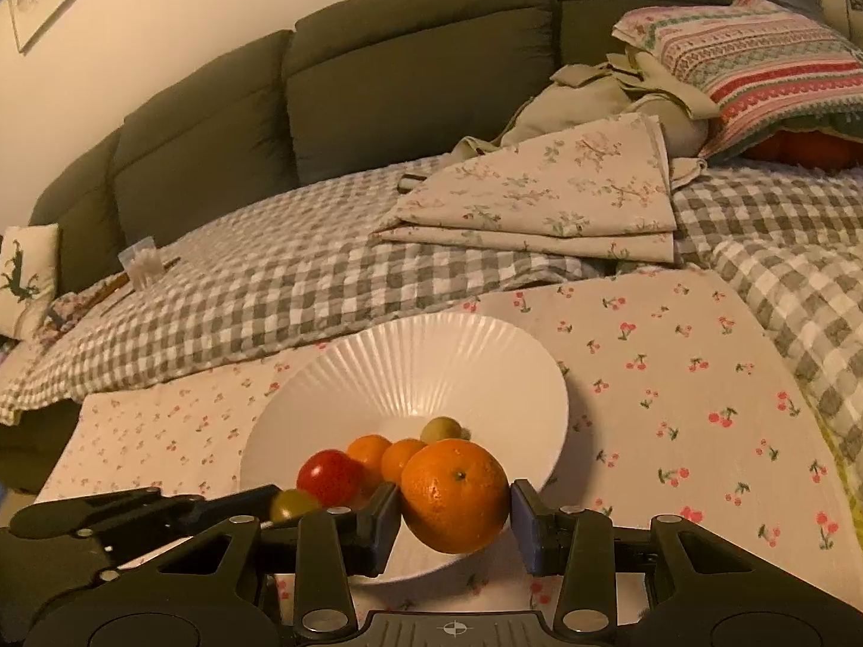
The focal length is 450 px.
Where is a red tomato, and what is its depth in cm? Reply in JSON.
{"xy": [331, 476], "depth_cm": 23.8}
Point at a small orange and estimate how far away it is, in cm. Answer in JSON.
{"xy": [367, 449], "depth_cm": 26.6}
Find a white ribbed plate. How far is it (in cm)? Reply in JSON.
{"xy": [480, 371], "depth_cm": 30.1}
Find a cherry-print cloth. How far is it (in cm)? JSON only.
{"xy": [689, 417], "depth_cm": 24.0}
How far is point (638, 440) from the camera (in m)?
0.25
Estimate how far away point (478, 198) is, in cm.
43.8
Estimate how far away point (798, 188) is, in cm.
34.8
